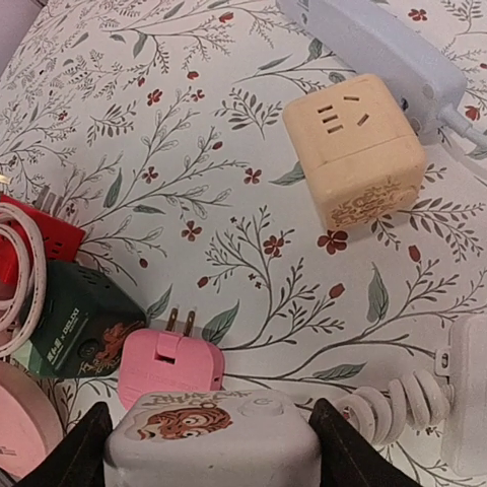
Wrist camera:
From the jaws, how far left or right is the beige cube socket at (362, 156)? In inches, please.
2.6 inches to the right

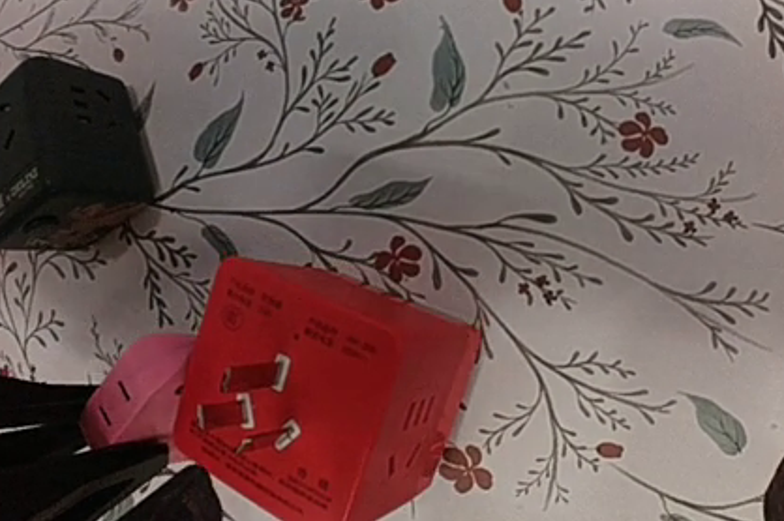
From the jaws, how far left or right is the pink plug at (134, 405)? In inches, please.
3.9 inches to the left

